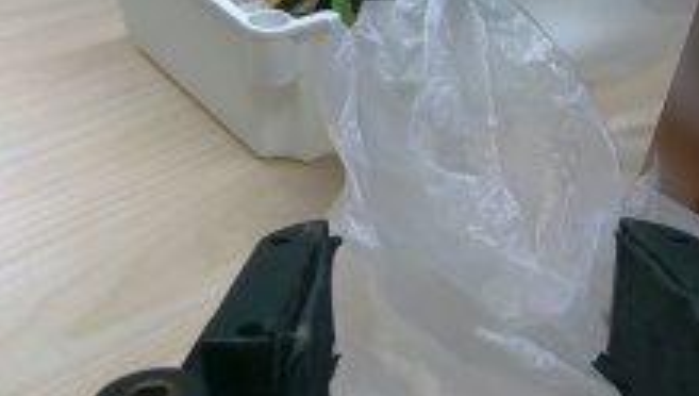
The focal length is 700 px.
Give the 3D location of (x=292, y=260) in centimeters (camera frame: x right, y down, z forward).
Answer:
(-0.7, 0.8, 9.1)

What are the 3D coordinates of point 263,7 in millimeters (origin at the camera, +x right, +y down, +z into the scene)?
(-53, -120, 451)

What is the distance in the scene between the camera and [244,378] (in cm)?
7.2

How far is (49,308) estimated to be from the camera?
0.267 m

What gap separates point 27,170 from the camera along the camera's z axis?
0.330m

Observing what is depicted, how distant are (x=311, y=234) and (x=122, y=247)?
0.212m

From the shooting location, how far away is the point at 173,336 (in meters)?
0.256

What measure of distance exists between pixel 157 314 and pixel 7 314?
5.4 centimetres

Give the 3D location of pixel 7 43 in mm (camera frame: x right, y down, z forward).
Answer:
(-194, -88, 421)

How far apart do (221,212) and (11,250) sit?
83 mm

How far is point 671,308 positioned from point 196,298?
21.5 cm

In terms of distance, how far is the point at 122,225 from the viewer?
30.2cm

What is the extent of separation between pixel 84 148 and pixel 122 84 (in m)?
0.057

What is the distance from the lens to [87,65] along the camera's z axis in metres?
0.402

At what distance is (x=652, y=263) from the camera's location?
86 mm

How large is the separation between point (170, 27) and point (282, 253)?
11.00 inches

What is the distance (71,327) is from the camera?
260 mm

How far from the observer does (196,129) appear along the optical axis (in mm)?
357
